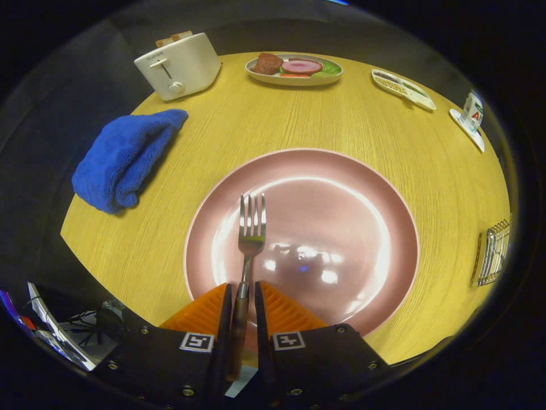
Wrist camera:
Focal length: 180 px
<question>Say the depth of the blue towel @ (124, 159). In cm, please. A rough figure will do.</question>
<answer>15 cm</answer>
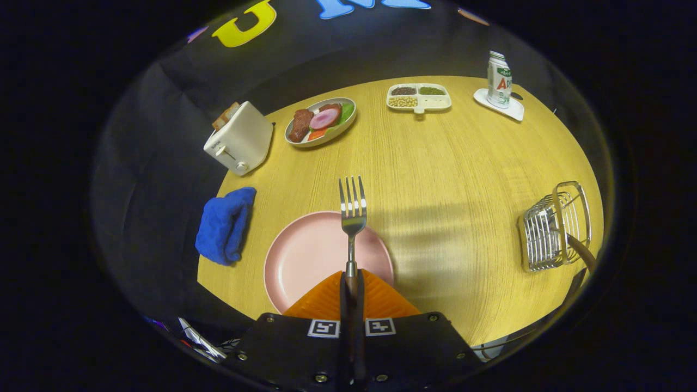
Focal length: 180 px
<question>Say the depth of the plate @ (305, 256). In cm, please. A rough figure will do.</question>
<answer>25 cm</answer>
